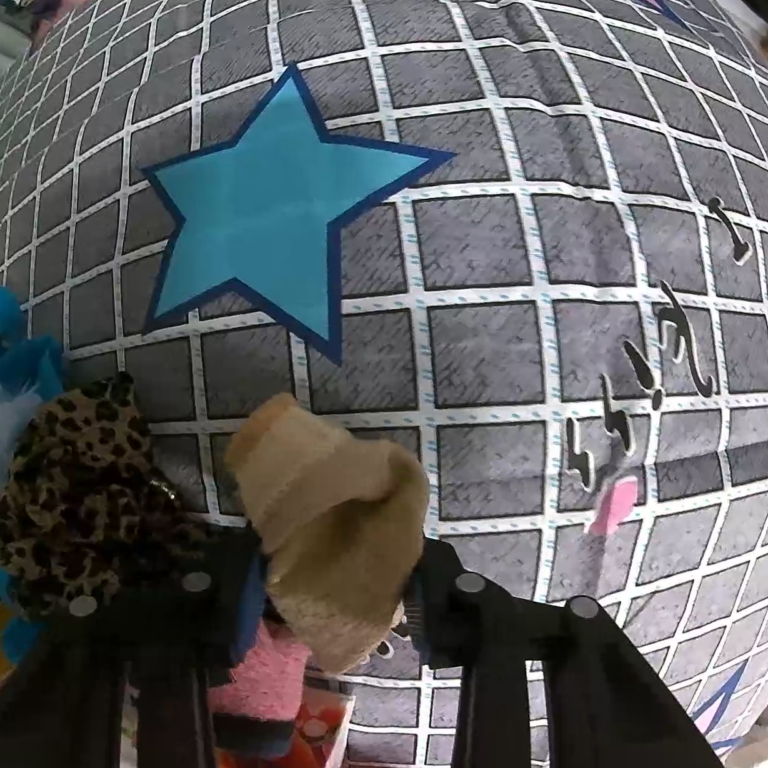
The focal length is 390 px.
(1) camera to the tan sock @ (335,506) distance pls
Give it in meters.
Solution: 0.092 m.
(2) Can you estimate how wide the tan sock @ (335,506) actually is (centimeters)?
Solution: 4.3 cm.
